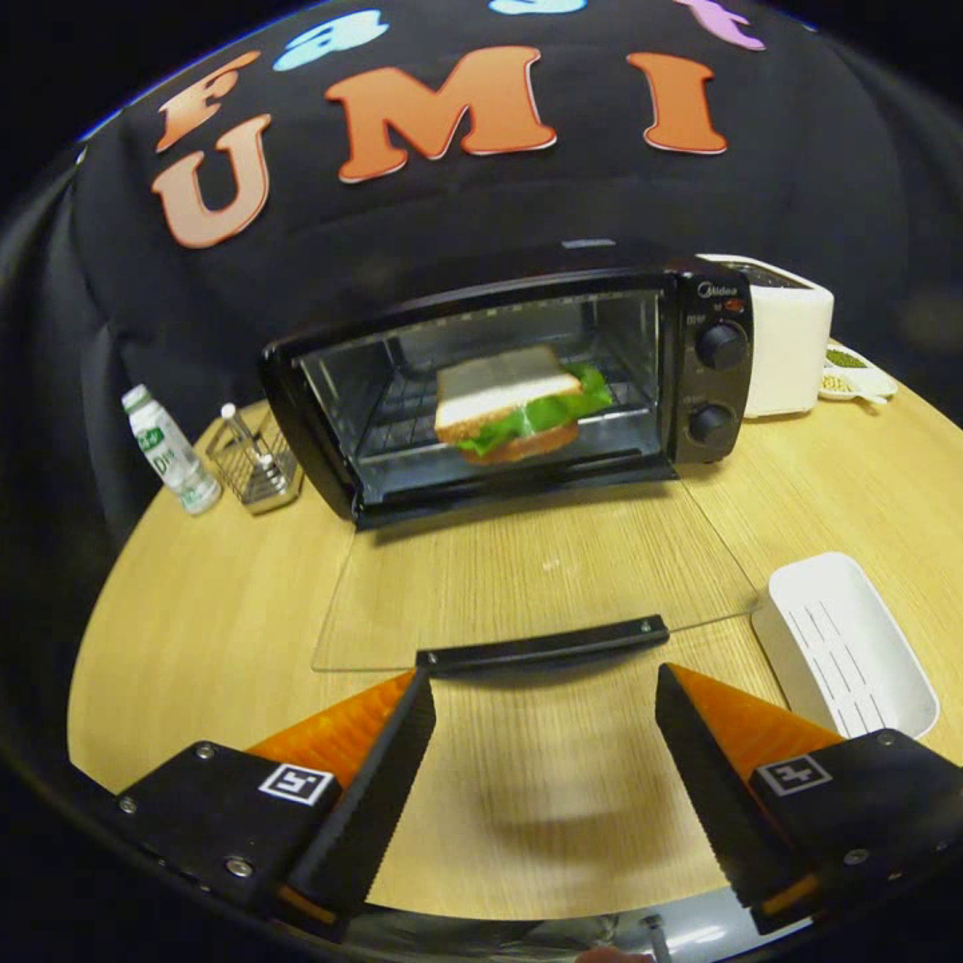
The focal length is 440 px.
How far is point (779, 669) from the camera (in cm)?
21.4
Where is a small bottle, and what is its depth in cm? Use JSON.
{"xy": [163, 443], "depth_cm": 34.2}
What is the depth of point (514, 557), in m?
0.318
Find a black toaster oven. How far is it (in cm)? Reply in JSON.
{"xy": [573, 336], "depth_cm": 46.9}
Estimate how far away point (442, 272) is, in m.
0.309
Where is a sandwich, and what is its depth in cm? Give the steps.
Location: (519, 396)
Endpoints: (434, 424), (605, 383)
Span in pixels = √((605 − 434)² + (424 − 383)²) = 176 px
Real span ≈ 11.2 cm
Distance from the camera = focal length × real span ÷ span in pixels = 440 × 11.2 ÷ 176 = 28.0 cm
